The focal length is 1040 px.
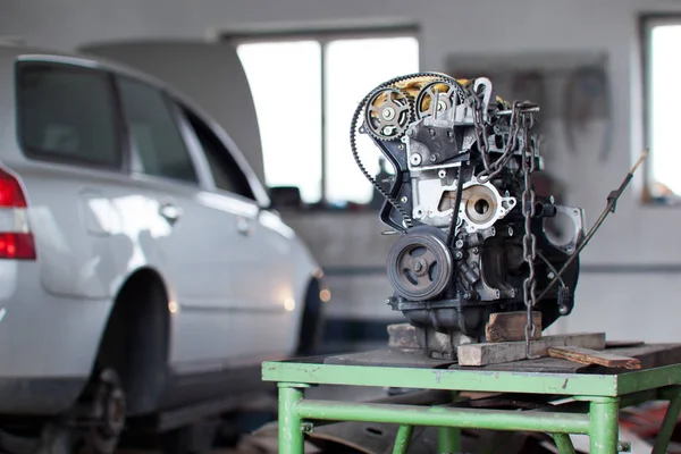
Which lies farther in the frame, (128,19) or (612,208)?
(128,19)

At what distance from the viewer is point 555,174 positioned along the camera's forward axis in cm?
884

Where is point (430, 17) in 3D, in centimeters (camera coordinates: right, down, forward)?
(79, -183, 908)

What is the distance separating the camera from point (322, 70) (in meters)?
9.43

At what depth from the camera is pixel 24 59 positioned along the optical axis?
12.8 feet

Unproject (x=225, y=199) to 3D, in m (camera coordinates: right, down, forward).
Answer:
(-0.56, -0.14, 5.04)

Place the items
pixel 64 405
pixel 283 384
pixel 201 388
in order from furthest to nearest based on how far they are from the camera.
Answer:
pixel 201 388, pixel 64 405, pixel 283 384

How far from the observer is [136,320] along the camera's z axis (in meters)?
4.31

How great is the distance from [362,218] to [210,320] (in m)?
4.75

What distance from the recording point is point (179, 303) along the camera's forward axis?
4344mm

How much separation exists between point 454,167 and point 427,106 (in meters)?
0.18

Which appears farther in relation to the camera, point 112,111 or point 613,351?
point 112,111

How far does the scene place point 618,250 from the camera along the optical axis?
8.74 meters

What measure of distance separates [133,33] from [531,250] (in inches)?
306

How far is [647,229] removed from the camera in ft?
28.6

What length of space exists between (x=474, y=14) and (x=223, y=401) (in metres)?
5.03

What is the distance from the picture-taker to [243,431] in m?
5.52

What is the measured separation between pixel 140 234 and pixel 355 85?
219 inches

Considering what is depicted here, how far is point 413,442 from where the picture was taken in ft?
10.4

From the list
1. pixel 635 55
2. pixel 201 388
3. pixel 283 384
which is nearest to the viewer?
pixel 283 384

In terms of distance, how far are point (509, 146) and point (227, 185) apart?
3.07 meters

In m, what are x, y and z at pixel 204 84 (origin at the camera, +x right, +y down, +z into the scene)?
(-0.78, -0.82, 6.00)

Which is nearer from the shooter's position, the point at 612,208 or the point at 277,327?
the point at 612,208
